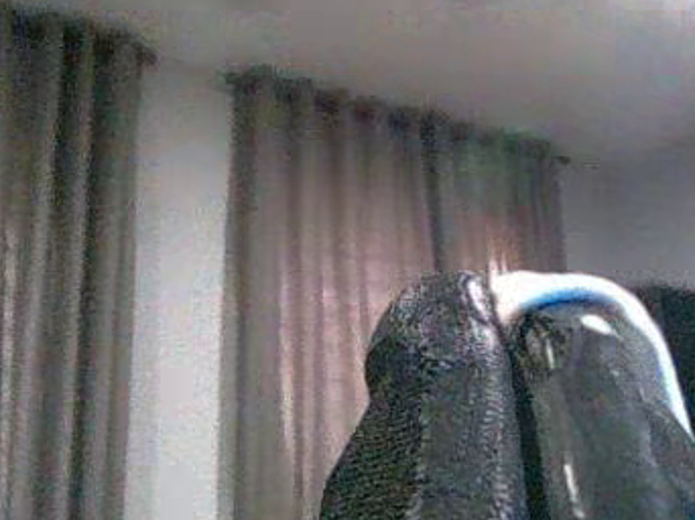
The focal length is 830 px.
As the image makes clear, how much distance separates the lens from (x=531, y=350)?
0.080 metres

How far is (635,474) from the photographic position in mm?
62

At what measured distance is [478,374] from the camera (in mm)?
72

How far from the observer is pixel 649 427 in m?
0.066

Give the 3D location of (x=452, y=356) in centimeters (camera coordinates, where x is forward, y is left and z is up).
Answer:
(7.4, -0.9, -0.9)

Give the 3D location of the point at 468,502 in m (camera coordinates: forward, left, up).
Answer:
(0.060, -0.009, -0.018)

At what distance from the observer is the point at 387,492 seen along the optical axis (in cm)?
6.2

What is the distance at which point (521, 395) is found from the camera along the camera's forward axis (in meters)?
0.075

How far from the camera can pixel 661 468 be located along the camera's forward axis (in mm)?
63

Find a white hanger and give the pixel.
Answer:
(643, 330)

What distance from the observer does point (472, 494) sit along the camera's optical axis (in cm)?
6.0
